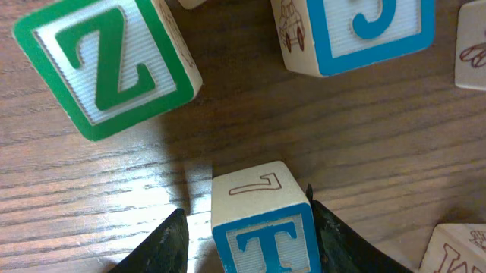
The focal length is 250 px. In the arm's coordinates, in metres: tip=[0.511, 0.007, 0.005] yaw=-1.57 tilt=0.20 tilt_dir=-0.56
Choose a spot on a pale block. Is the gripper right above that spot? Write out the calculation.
Pale block: at (456, 250)
Going straight down, the gripper lands at: (240, 225)
Error right in the picture ≈ 0.095 m
Error up in the picture ≈ -0.018 m
Picture right, in the arm's axes = (cos(yaw), sin(yaw)) = (cos(-1.57), sin(-1.57)) = (0.001, -1.000)
Picture up, in the arm's axes = (-sin(yaw), cos(yaw)) = (1.000, 0.001)
Move = error right * picture right + error up * picture up = 0.095 * (0.001, -1.000) + (-0.018) * (1.000, 0.001) = (-0.018, -0.095) m
Goal = tip + move = (0.511, 0.007) + (-0.018, -0.095) = (0.493, -0.088) m
Distance to move = sqrt((-0.018)^2 + (-0.095)^2) = 0.097 m
Lined up (within 0.02 m)? 0.097 >= 0.02, so no
